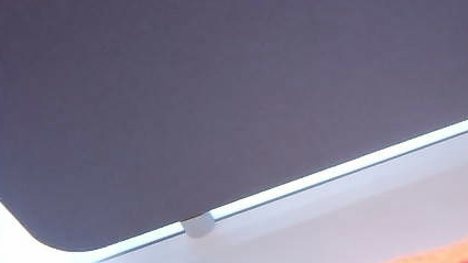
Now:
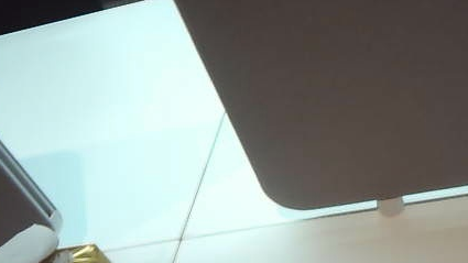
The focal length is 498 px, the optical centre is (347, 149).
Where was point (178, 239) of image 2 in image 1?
out of view
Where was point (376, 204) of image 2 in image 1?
[181, 226]
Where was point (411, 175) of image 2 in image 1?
[210, 187]
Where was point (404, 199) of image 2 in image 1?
[213, 215]
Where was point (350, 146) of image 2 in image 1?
[128, 166]
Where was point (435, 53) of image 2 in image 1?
[196, 47]
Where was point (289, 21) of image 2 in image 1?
[0, 27]
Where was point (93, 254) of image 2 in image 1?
out of view
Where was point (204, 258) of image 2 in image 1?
out of view
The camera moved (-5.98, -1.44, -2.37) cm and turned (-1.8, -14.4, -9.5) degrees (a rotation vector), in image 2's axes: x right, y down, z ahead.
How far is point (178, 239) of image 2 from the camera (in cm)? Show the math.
Same point in image 1: out of view, so can't triangulate
Depth: about 47.4 cm
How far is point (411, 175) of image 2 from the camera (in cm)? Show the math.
Same point in image 1: (210, 187)
Lens distortion: small
With the camera's turn undone = (210, 187) rotated by (1.8, 14.4, 9.5) degrees = (335, 158)
Shift in x = 335 - 411 = -76 px
Pixels from centre = 335 - 347 = -12 px
Depth = (focal length * move right - pixels from centre * move ahead) / shift = (498 * (-5.98) - (-12) * (-2.37)) / (-76) = (-2978.04 - 28.44) / (-76) = -3006.48 / (-76) = 39.6 cm
